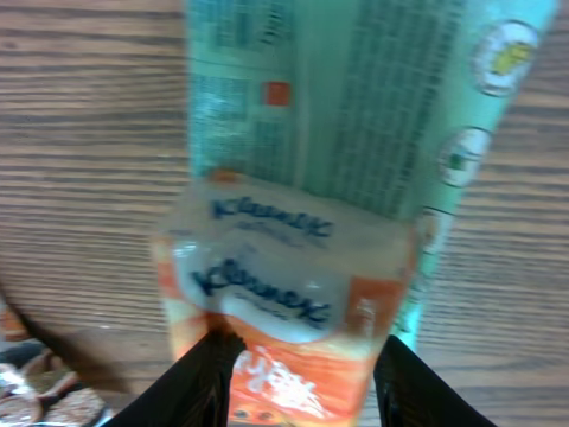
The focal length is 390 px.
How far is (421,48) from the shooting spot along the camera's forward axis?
71mm

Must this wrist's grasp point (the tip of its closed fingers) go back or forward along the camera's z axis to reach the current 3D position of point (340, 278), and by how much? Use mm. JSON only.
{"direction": "back", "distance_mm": 17}

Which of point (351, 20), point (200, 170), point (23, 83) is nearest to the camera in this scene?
point (351, 20)

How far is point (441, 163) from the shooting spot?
0.078m

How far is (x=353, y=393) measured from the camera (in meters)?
0.086

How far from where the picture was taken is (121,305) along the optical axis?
0.158 metres

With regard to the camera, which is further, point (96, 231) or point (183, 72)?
point (96, 231)

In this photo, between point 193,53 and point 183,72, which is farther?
point 183,72

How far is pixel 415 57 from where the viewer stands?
0.235ft

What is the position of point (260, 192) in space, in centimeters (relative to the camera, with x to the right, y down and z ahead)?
(-0.5, -0.5, 8.9)

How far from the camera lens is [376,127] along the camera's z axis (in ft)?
0.261

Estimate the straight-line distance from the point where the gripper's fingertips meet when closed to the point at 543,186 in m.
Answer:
0.082

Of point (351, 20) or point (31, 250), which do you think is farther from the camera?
point (31, 250)

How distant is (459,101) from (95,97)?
10.4 cm

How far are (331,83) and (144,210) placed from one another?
0.085 meters

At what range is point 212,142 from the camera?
0.093 meters

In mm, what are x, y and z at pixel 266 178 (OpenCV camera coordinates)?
(-4, -8, 92)

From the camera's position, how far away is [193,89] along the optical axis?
0.287ft

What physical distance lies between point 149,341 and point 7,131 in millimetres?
94

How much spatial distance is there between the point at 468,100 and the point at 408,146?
0.047 feet

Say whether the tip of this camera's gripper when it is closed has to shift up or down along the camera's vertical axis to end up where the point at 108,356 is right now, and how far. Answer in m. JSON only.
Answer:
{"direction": "down", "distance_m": 0.029}

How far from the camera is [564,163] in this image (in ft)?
0.334

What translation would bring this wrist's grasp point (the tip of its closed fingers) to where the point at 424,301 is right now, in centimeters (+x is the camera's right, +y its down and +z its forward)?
(4.3, -0.4, 3.5)

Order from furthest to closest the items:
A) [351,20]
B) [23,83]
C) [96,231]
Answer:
[96,231] > [23,83] > [351,20]

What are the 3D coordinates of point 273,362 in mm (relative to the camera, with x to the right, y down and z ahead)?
(-2, 33, 87)

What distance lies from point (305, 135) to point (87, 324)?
0.446 ft
